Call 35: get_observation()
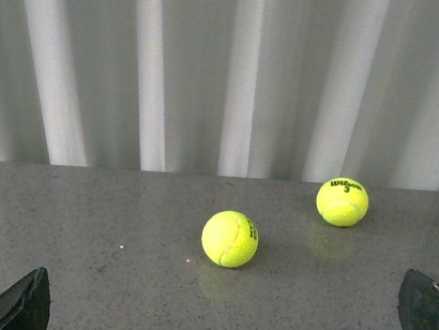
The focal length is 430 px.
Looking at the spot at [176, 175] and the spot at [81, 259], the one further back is the spot at [176, 175].
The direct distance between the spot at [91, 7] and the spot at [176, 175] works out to 284 millimeters.
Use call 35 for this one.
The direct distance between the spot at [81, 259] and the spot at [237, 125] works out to 321 millimeters.
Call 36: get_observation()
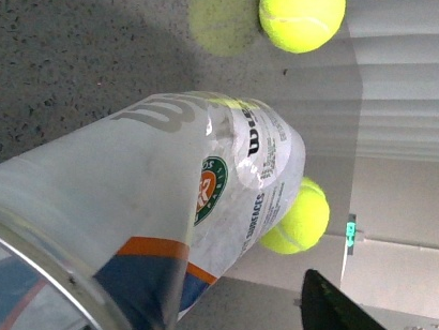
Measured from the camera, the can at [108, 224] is 82 millimeters away.
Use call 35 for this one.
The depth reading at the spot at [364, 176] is 748 millimeters.
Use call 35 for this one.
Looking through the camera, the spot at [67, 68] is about 627 millimeters away.
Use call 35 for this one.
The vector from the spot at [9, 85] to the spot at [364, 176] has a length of 607 millimeters.
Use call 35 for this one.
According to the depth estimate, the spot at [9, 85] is 670 millimeters from the camera.
